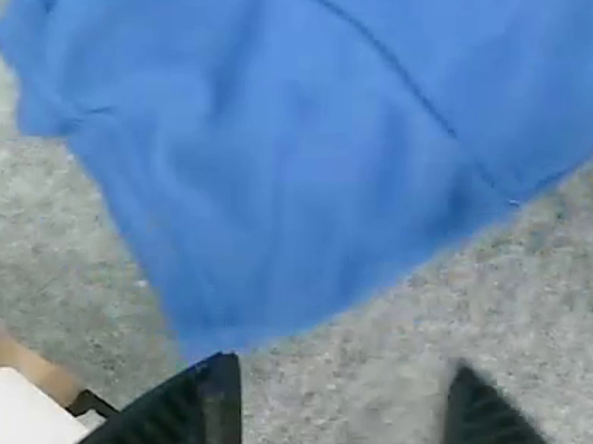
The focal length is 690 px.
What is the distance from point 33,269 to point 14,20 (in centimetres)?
7.3

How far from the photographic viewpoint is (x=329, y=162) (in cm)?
19.5

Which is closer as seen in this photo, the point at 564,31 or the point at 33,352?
the point at 564,31

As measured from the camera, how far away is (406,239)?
20.5 centimetres

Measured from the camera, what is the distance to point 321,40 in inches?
7.24

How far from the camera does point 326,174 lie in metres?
0.196

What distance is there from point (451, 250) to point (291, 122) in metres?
0.062

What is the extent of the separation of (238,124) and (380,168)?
0.041 metres

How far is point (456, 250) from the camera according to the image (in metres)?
0.208

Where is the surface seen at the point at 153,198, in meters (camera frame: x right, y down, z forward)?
(-0.041, -0.007, 0.200)

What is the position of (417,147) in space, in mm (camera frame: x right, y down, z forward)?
(33, -20, 193)

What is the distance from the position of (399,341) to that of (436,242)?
0.037 meters

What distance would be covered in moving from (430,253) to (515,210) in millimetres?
27

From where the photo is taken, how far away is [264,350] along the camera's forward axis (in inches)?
8.75

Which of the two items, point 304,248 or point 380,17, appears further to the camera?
point 304,248

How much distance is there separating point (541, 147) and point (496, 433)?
10.5 centimetres

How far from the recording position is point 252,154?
0.195 meters

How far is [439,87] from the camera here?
0.186 metres

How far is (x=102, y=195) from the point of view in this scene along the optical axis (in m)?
0.204

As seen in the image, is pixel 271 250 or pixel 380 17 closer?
pixel 380 17

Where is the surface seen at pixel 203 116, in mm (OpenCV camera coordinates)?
(-25, -29, 190)
